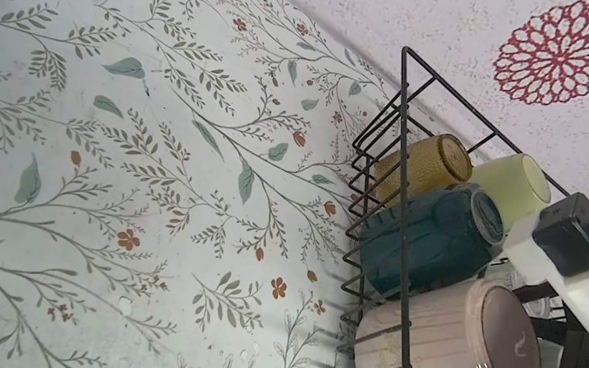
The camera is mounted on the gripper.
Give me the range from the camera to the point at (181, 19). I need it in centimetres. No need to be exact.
about 40 cm
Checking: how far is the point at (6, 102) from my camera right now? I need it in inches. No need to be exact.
about 11 in
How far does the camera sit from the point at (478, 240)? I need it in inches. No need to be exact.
about 13 in
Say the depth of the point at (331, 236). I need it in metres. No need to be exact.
about 0.41 m
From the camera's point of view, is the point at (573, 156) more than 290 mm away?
yep
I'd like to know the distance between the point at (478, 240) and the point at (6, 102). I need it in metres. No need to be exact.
about 0.34 m
